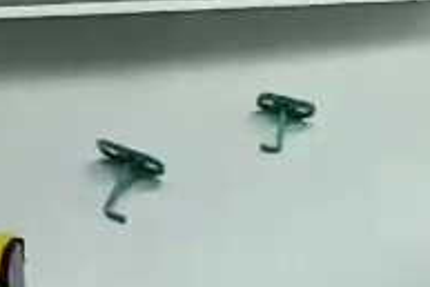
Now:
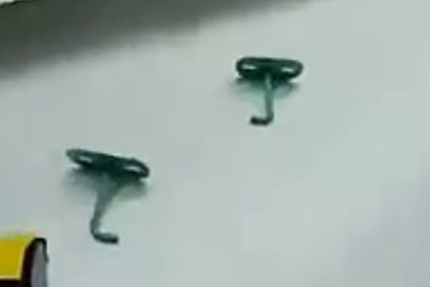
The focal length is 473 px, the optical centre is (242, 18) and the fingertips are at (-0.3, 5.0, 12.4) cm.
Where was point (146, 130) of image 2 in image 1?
[168, 137]
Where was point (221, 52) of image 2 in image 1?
[247, 86]
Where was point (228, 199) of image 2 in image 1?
[230, 207]
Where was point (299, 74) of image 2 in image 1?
[312, 115]
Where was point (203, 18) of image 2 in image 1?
[237, 56]
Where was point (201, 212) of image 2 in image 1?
[204, 213]
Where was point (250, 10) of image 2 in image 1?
[280, 54]
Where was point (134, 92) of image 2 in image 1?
[165, 107]
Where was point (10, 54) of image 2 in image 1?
[62, 58]
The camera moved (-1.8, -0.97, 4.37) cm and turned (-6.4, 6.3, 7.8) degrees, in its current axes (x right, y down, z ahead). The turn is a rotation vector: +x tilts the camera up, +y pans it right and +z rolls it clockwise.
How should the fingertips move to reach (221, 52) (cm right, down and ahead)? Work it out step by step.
Same point in image 1: (247, 86)
Lens distortion: small
Corrected for the turn = (247, 86) rotated by (6.4, -6.3, -7.8) degrees = (201, 35)
Disparity in x = 201 − 221 = -20 px
Pixels from centre = 201 − 242 = -41 px
Depth = (focal length × move right − pixels from centre × move ahead) / disparity = (473 × (-1.8) − (-41) × 4.37) / (-20) = (-851.4 − (-179.17)) / (-20) = -672.23 / (-20) = 33.6 cm
Right of the camera = (x − centre x) × depth / focal length = (221 − 242) × 33.6 / 473 = -1.5 cm
Down from the camera = (y − centre y) × depth / focal length = (52 − 18) × 33.6 / 473 = 2.4 cm
Offset = (right, down, depth) − fingertips = (-1.5, 2.4, 33.6) − (-0.3, 5.0, 12.4) = (-1.2, -2.6, 21.2) cm
Between the fingers? no
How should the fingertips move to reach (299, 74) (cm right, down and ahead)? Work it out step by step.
Same point in image 1: (312, 115)
Lens distortion: small
Corrected for the turn = (312, 115) rotated by (6.4, -6.3, -7.8) degrees = (268, 54)
Disparity in x = 268 − 299 = -31 px
Pixels from centre = 268 − 242 = 26 px
Depth = (focal length × move right − pixels from centre × move ahead) / disparity = (473 × (-1.8) − 26 × 4.37) / (-31) = (-851.4 − 113.62) / (-31) = -965.02 / (-31) = 31.1 cm
Right of the camera = (x − centre x) × depth / focal length = (299 − 242) × 31.1 / 473 = 3.7 cm
Down from the camera = (y − centre y) × depth / focal length = (74 − 18) × 31.1 / 473 = 3.7 cm
Offset = (right, down, depth) − fingertips = (3.7, 3.7, 31.1) − (-0.3, 5.0, 12.4) = (4.0, -1.3, 18.7) cm
Between the fingers? no
